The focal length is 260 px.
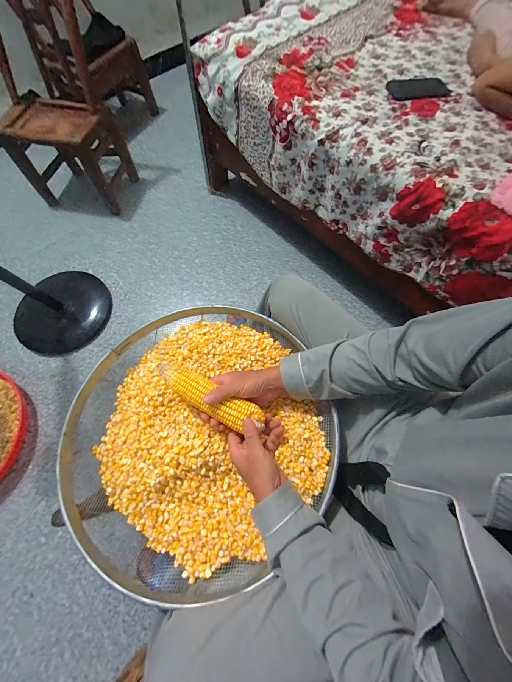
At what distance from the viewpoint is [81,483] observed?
0.787 metres

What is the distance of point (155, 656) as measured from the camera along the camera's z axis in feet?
1.097

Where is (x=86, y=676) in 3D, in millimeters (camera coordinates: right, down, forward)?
(-427, 849, 658)

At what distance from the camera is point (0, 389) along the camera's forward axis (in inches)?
35.43

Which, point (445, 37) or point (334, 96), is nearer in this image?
point (334, 96)

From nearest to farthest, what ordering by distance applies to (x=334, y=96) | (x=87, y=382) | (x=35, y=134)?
(x=87, y=382)
(x=334, y=96)
(x=35, y=134)

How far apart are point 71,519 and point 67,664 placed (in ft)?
1.985

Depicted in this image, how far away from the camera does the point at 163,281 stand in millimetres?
1080

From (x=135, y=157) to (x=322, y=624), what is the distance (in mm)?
1797

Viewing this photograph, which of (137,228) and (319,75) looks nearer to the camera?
(319,75)

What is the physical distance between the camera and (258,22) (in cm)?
79.5

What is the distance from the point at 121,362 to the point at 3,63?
118.7 centimetres

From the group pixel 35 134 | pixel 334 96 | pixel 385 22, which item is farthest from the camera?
pixel 35 134

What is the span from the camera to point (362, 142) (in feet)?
2.206

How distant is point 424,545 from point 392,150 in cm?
79.5

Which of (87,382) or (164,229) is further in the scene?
(164,229)

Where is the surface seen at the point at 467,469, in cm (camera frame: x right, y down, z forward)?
(18.9, 11.5, 23.3)

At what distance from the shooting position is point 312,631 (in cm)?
30.9

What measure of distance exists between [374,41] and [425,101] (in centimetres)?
30.0

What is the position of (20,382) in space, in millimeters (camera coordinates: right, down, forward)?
(-837, 147, 926)

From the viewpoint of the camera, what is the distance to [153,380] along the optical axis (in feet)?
1.830

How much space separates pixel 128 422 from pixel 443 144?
3.239ft

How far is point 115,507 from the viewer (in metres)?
0.489
